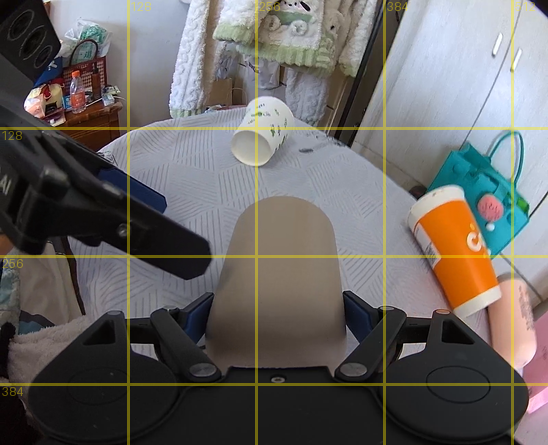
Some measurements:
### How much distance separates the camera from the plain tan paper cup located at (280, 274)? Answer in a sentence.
From the viewpoint of this photo, the plain tan paper cup located at (280, 274) is 11.3 centimeters away.

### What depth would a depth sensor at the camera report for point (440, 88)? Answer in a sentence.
The distance from the camera to point (440, 88) comes out to 57.9 centimeters.

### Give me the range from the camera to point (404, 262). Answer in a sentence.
From the look of it, point (404, 262) is 25.8 centimeters from the camera.

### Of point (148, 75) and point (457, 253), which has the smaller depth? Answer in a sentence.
Of point (148, 75) and point (457, 253), the shallower in depth is point (457, 253).

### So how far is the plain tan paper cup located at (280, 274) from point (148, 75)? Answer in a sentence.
Measured point to point, the plain tan paper cup located at (280, 274) and point (148, 75) are 146.3 centimeters apart.

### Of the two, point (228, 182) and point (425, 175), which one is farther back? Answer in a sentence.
Between point (425, 175) and point (228, 182), the one that lies farther from the camera is point (425, 175).

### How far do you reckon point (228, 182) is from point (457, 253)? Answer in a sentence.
Point (457, 253) lies at a distance from point (228, 182) of about 26.0 centimeters.

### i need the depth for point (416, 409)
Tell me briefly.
The image puts point (416, 409) at a depth of 3.8 centimeters.

